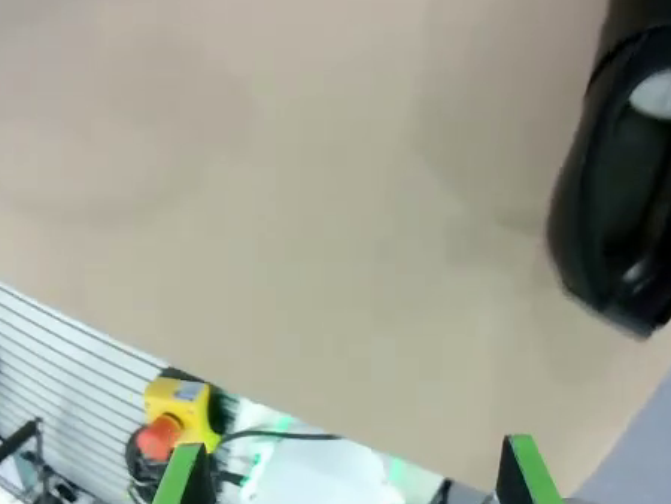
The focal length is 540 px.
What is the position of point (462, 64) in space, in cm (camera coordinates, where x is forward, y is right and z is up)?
(26.2, 6.4, 9.6)

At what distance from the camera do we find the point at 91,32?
314 millimetres

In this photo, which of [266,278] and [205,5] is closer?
[205,5]

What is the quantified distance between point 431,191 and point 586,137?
0.113 m

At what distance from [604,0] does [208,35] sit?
0.216 metres

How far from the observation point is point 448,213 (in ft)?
0.974

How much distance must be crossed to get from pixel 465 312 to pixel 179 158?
7.96 inches

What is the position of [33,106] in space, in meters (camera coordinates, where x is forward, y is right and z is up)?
(0.352, -0.224, 0.112)

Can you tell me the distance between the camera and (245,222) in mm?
338

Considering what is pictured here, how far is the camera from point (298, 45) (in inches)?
11.14

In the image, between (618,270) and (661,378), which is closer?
(618,270)

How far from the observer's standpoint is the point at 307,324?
0.356 meters

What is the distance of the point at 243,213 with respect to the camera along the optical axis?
336mm

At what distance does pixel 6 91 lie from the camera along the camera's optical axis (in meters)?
0.353

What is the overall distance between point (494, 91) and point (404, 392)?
20.4 centimetres

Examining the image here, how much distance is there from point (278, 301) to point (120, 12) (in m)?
0.217

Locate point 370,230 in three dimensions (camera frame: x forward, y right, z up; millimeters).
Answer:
(315, 20, 13)

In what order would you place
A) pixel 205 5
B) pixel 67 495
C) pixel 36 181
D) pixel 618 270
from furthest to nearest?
pixel 67 495
pixel 36 181
pixel 205 5
pixel 618 270

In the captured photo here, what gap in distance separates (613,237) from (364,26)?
16.4 centimetres

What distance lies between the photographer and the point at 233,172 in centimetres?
32.6

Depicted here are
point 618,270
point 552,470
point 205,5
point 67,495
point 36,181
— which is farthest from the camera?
point 67,495

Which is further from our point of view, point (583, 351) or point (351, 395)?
point (351, 395)

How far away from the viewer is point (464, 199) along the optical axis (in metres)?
0.290
